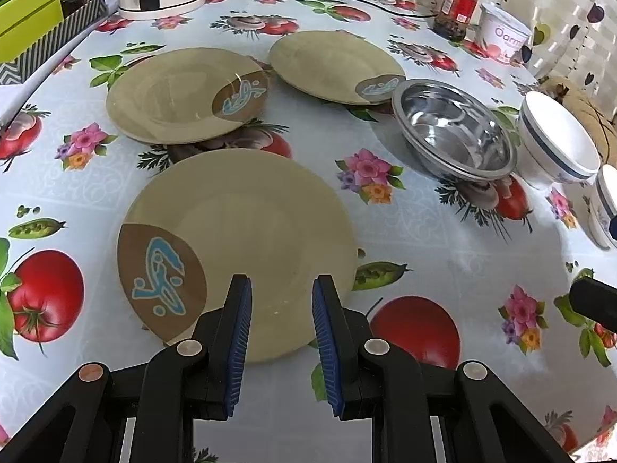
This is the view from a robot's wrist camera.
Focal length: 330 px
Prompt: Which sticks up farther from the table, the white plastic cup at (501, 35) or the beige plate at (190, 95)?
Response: the white plastic cup

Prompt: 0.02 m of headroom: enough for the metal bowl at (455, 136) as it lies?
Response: no

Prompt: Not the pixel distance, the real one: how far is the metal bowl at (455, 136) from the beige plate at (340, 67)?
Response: 0.145 m

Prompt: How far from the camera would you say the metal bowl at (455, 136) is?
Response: 0.295 m

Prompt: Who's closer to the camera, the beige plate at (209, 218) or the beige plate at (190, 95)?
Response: the beige plate at (209, 218)

